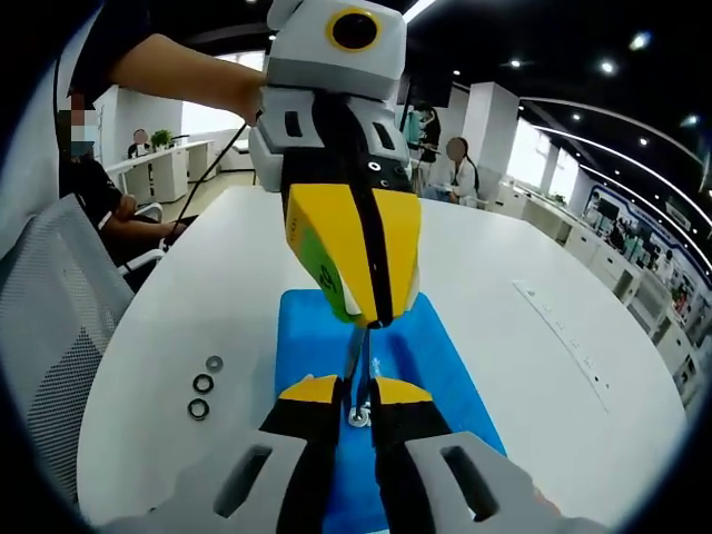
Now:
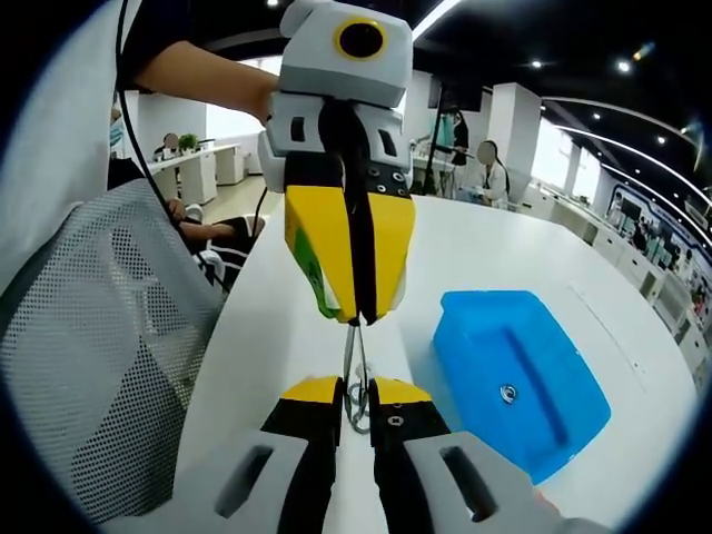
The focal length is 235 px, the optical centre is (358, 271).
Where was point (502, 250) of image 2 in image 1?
[433, 246]
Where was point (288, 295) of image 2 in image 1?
[181, 291]
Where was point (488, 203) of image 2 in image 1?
[456, 199]
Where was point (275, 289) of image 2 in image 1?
[173, 286]
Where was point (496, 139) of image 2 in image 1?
[468, 137]
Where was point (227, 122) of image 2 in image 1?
[201, 118]
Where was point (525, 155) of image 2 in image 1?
[501, 153]
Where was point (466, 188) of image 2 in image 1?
[434, 185]
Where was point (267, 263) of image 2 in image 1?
[177, 261]
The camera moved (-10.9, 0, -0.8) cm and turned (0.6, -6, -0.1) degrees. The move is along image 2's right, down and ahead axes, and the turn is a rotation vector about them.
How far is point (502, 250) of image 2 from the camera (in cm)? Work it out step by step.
Same point in image 1: (433, 246)
Lens distortion: too large to triangulate
Estimated depth ≈ 41.2 cm
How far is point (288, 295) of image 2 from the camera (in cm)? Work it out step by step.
Same point in image 1: (181, 291)
Lens distortion: too large to triangulate
Estimated depth ≈ 24.8 cm
